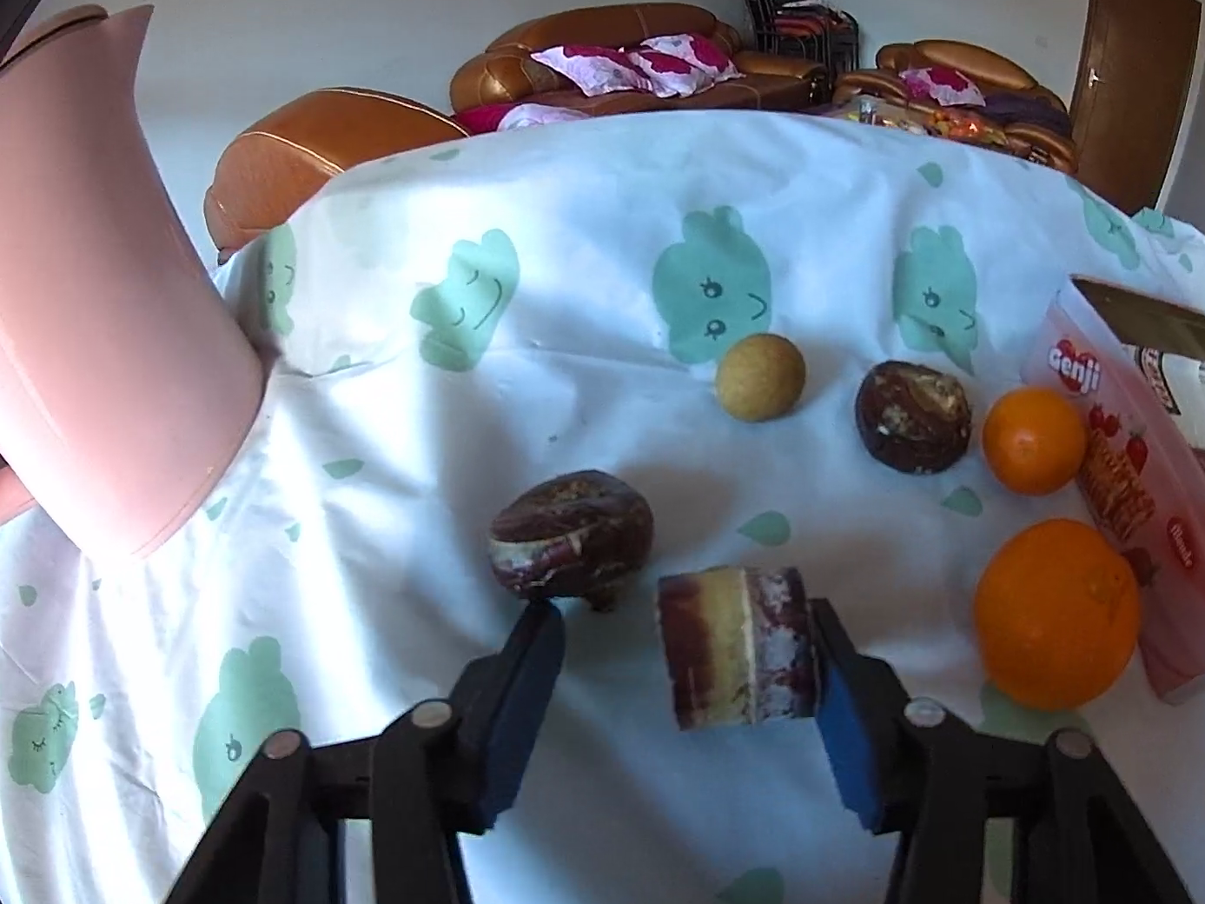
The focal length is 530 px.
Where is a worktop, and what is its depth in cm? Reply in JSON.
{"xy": [559, 369], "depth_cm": 17.5}
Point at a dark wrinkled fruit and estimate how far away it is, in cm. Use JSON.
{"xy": [570, 534], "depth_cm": 10.6}
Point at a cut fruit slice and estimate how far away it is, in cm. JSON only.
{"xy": [734, 648], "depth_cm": 9.6}
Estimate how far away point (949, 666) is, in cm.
11.4
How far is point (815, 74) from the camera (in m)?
2.563
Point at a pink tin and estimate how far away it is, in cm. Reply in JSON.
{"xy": [1125, 483], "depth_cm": 12.4}
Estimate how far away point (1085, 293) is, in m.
0.154
